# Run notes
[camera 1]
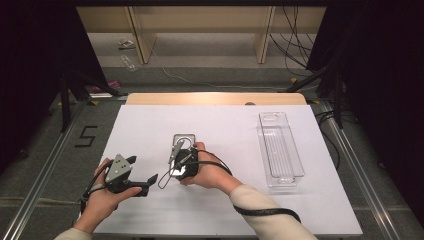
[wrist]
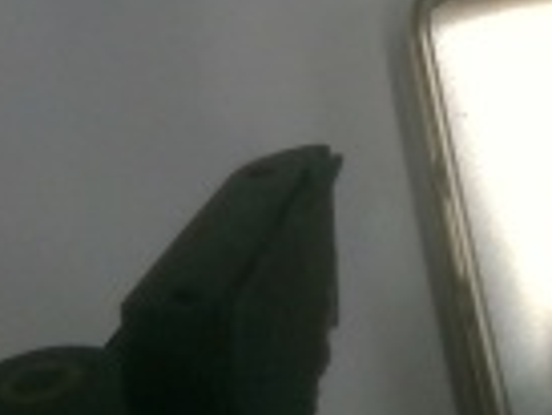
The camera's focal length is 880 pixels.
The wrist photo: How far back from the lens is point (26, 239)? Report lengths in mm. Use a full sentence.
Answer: The depth at point (26, 239) is 135 mm.
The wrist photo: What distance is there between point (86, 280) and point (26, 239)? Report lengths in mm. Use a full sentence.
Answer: The 3D distance between point (86, 280) and point (26, 239) comes to 10 mm.
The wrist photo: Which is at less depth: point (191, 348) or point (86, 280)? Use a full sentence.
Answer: Between point (86, 280) and point (191, 348), the nearer to the camera turns out to be point (191, 348).
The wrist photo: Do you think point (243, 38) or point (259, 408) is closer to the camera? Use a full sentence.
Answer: Of point (243, 38) and point (259, 408), the lower depth value goes to point (259, 408).
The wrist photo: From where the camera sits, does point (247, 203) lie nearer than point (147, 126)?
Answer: Yes
